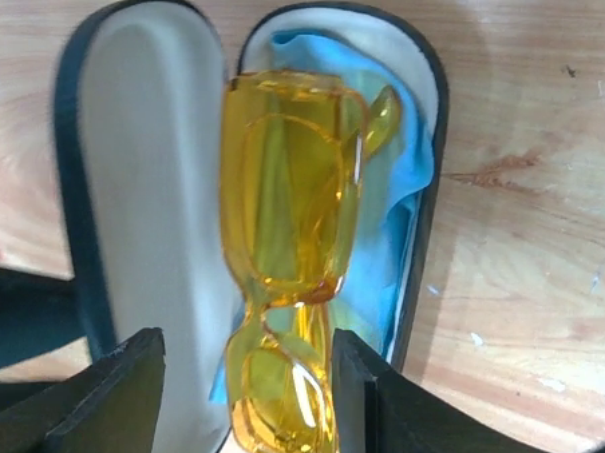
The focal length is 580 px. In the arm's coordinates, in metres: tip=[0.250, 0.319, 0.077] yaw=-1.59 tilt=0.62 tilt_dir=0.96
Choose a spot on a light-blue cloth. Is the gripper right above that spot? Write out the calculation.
Light-blue cloth: pixel (304, 51)
Spot straight below the gripper: (300, 291)
Offset right in the image ≈ -0.009 m
Offset up in the image ≈ 0.065 m
Image right, in the arm's axes = (cos(yaw), sin(yaw)) = (cos(-1.59), sin(-1.59)) = (-0.019, -1.000)
Image up, in the arm's axes = (-sin(yaw), cos(yaw)) = (1.000, -0.019)
Move = offset right * image right + offset up * image up = -0.009 * (-0.019, -1.000) + 0.065 * (1.000, -0.019) = (0.065, 0.008) m
New position = tip + move = (0.250, 0.319) + (0.065, 0.008) = (0.315, 0.327) m
Length of the move = sqrt(0.065^2 + 0.008^2) = 0.065 m
Lined up (within 0.02 m)? 0.065 >= 0.02, so no
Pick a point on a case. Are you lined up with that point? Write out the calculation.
Case: pixel (142, 68)
Spot straight below the gripper: (300, 291)
Offset right in the image ≈ -0.036 m
Offset up in the image ≈ 0.062 m
Image right, in the arm's axes = (cos(yaw), sin(yaw)) = (cos(-1.59), sin(-1.59)) = (-0.019, -1.000)
Image up, in the arm's axes = (-sin(yaw), cos(yaw)) = (1.000, -0.019)
Move = offset right * image right + offset up * image up = -0.036 * (-0.019, -1.000) + 0.062 * (1.000, -0.019) = (0.063, 0.035) m
New position = tip + move = (0.250, 0.319) + (0.063, 0.035) = (0.313, 0.354) m
Length of the move = sqrt(0.063^2 + 0.035^2) = 0.072 m
Lined up (within 0.02 m)? 0.072 >= 0.02, so no
